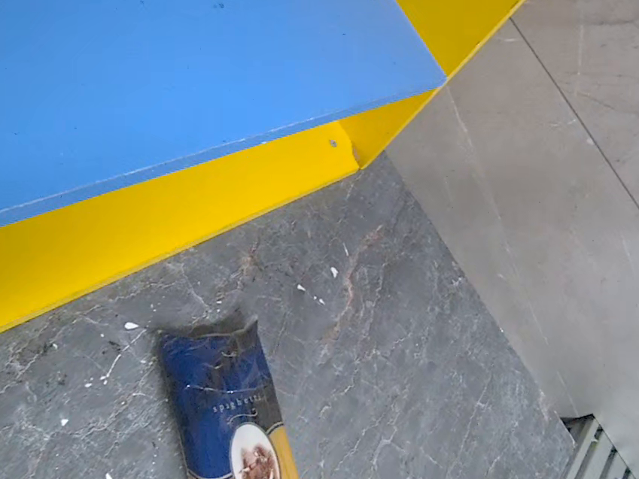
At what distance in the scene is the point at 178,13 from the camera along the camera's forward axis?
13.21 inches

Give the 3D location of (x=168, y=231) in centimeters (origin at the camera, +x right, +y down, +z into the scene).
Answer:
(-12.2, -0.4, 41.3)

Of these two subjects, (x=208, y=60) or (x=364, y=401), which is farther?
(x=364, y=401)

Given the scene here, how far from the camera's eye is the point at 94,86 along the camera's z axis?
10.78 inches

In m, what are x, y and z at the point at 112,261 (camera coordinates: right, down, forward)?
(-0.153, 0.016, 0.374)

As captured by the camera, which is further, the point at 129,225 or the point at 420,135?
the point at 420,135

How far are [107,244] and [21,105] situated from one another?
0.484 ft

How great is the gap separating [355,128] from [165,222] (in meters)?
0.263

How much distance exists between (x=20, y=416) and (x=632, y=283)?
59.8 centimetres

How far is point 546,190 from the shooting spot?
1.959 feet

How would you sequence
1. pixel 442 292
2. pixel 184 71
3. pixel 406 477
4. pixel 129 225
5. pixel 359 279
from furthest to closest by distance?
pixel 442 292, pixel 359 279, pixel 406 477, pixel 129 225, pixel 184 71

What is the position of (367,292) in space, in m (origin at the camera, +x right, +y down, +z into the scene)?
(0.050, 0.052, 0.519)

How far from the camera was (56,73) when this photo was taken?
26.5 cm

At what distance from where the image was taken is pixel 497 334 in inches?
23.79

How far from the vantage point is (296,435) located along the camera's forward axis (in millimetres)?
400

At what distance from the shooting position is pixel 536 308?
64.5cm

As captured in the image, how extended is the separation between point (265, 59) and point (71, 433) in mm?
268

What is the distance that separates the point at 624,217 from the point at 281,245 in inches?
14.65

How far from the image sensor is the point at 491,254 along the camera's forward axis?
664 millimetres

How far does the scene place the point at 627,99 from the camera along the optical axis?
1.709ft

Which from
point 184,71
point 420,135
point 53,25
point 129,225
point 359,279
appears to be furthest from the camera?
point 420,135

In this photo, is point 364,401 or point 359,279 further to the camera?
point 359,279

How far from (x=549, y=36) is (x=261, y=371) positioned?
0.441 m
